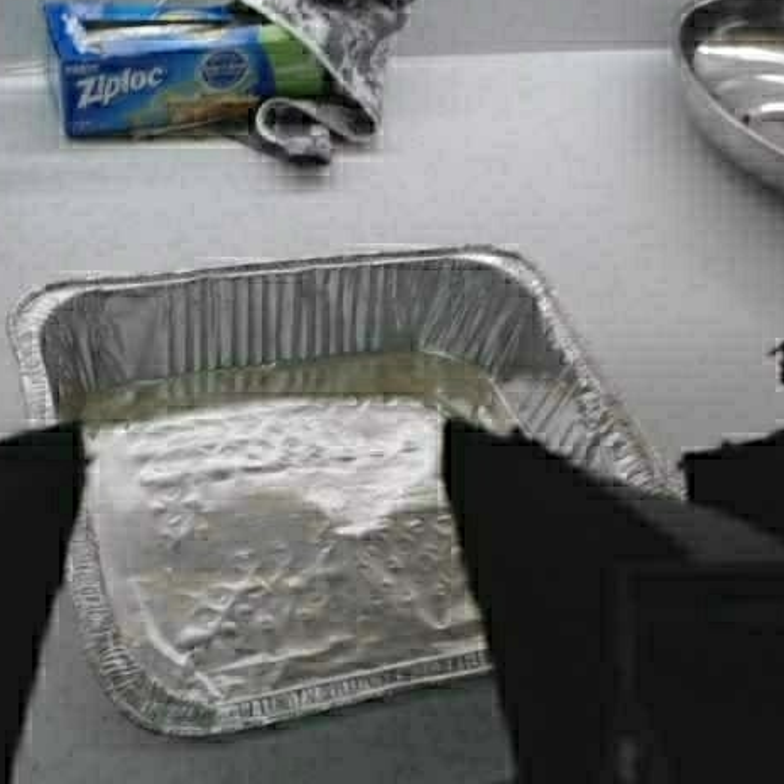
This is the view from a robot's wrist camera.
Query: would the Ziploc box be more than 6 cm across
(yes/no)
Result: yes
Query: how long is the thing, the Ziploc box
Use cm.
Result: 17.0
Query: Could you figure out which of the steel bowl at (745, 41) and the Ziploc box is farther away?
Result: steel bowl
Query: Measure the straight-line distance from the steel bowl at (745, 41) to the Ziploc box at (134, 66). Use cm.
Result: 51.5
